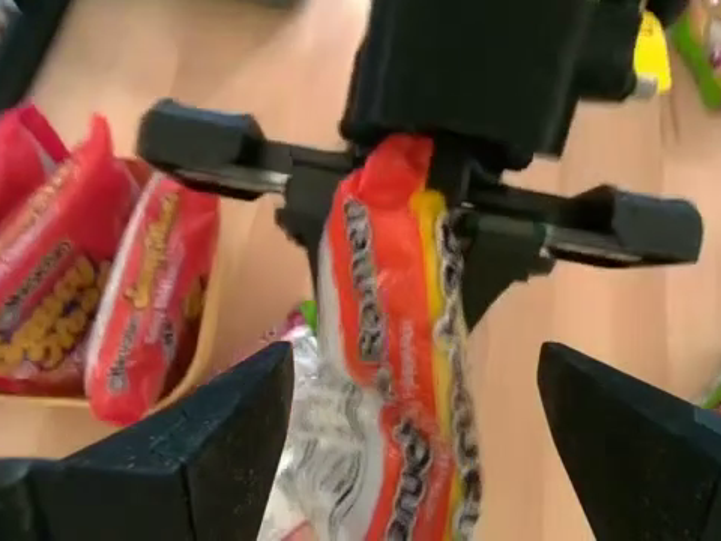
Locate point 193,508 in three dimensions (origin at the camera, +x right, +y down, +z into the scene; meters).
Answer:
(-0.021, 0.030, 0.061)

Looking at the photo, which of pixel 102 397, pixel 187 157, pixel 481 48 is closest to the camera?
pixel 481 48

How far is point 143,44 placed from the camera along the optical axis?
402mm

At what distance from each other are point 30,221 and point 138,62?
22.2 centimetres

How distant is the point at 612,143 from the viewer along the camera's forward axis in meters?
0.422

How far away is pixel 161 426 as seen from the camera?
67 millimetres

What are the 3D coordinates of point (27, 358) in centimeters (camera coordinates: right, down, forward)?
(-17.0, 4.5, 24.8)

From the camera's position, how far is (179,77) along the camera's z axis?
397mm

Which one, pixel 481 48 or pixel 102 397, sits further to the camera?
pixel 102 397

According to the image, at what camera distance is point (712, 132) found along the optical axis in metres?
0.438

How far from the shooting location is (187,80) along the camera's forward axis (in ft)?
1.300

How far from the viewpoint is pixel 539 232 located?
153 mm

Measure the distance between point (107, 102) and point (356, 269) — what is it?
363 millimetres

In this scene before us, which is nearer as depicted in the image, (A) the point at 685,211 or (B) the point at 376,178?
(B) the point at 376,178

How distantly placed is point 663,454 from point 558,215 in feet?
0.357

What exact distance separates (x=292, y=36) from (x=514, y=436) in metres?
0.368

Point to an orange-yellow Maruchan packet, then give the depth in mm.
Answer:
(395, 361), 102 mm

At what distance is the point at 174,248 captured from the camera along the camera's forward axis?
0.768 ft
